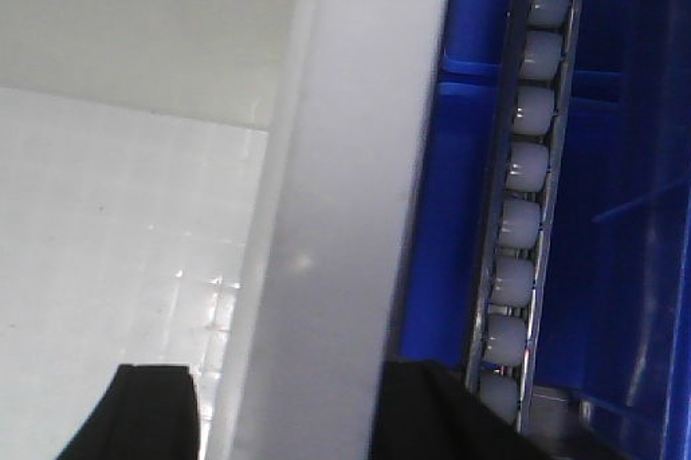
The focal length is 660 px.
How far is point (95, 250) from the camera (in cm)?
31.1
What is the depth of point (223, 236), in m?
0.31
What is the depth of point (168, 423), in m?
0.10
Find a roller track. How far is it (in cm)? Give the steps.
Pixel: (527, 176)
Endpoints: (488, 175), (557, 183)
Size in the image = √((557 − 488)² + (183 − 175)²) = 69 px
Physical size ≈ 3.9 cm
Depth = focal length × physical size ÷ size in the image = 660 × 3.9 ÷ 69 = 37.3 cm
